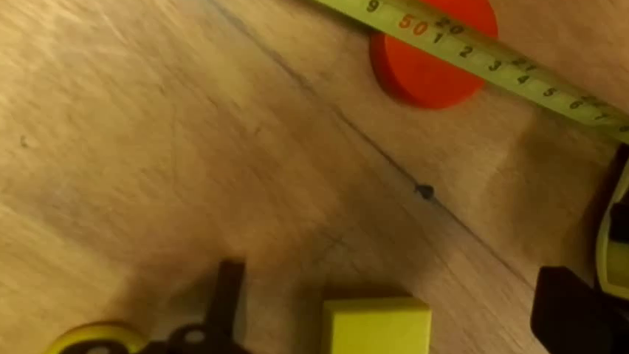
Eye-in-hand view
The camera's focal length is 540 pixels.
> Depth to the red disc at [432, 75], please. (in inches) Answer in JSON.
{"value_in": 6.2}
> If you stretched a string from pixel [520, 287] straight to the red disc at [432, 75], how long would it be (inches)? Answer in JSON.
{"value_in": 3.2}
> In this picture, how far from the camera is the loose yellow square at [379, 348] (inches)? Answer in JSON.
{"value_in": 6.3}
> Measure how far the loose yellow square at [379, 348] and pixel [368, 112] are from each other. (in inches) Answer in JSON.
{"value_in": 2.8}
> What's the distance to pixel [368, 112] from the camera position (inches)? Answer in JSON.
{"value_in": 6.4}
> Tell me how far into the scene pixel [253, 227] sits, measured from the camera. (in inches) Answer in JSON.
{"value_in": 6.2}
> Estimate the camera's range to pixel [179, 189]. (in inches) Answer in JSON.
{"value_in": 5.9}
